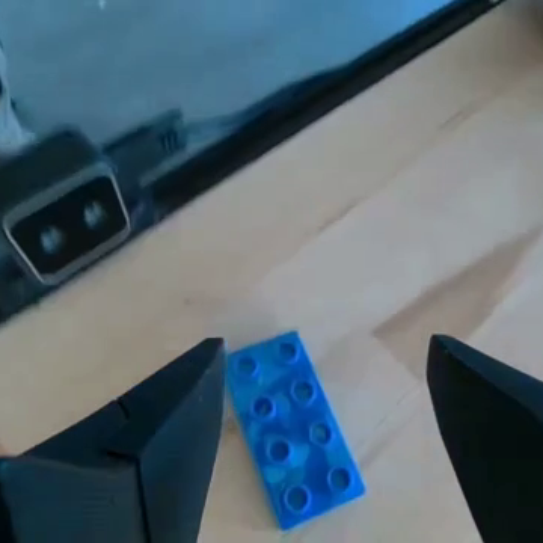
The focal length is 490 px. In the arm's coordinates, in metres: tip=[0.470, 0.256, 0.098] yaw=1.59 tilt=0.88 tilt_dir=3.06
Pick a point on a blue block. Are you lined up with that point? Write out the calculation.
Blue block: at (287, 421)
Where the gripper would land if lowered vertically: (291, 427)
Error right in the picture ~ -0.001 m
Error up in the picture ~ 0.002 m
Picture right, in the arm's axes = (cos(yaw), sin(yaw)) = (cos(1.59), sin(1.59)) = (-0.019, 1.000)
Picture up, in the arm's axes = (-sin(yaw), cos(yaw)) = (-1.000, -0.019)
Move = error right * picture right + error up * picture up = -0.001 * (-0.019, 1.000) + 0.002 * (-1.000, -0.019) = (-0.002, -0.001) m
Goal = tip + move = (0.470, 0.256) + (-0.002, -0.001) = (0.468, 0.255) m
Length of the move = sqrt((-0.002)**2 + (-0.001)**2) = 0.002 m
Lined up (within 0.02 m)? 0.002 < 0.02, so yes
